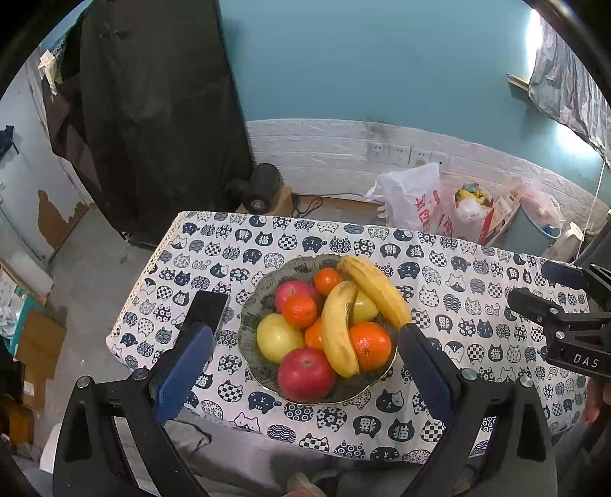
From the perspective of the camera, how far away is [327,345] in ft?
0.85

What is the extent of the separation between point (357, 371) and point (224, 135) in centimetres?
85.2

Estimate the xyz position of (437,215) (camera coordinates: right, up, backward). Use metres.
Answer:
(0.523, 0.169, -0.804)

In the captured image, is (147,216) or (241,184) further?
(241,184)

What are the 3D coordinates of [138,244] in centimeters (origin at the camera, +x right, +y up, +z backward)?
(-99.7, 8.2, -115.8)

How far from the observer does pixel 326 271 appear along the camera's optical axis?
0.38 m

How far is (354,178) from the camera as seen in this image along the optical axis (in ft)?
3.10

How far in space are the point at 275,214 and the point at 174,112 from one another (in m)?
0.56

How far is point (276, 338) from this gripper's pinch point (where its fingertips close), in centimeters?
19.6

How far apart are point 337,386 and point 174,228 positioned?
51.7 centimetres

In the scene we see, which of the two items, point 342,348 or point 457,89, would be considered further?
point 457,89

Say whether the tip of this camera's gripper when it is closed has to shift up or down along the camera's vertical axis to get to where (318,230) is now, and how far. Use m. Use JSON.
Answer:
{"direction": "up", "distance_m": 0.090}

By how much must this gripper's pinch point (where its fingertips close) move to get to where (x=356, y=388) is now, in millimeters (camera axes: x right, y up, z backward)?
(65, -128, -124)

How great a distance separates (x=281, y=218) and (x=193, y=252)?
21.6 centimetres

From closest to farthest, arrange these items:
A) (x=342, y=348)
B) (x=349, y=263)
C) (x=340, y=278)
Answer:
(x=342, y=348), (x=349, y=263), (x=340, y=278)

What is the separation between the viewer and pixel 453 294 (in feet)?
1.18

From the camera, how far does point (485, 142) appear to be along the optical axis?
1.985ft

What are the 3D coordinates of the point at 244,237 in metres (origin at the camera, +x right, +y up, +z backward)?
(-0.130, 0.045, -0.501)

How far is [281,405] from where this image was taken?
284 millimetres

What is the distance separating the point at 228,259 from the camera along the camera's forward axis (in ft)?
1.57

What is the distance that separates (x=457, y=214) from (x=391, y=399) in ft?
2.22

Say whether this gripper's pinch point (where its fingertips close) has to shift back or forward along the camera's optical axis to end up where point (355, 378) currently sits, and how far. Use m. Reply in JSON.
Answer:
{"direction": "forward", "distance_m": 0.135}

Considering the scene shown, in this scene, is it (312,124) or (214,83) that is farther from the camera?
(312,124)

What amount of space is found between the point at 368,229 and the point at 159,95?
63.4 cm

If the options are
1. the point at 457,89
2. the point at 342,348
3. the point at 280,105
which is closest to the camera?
the point at 342,348

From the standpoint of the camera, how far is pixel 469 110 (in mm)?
547

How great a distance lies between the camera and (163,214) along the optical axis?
0.66m
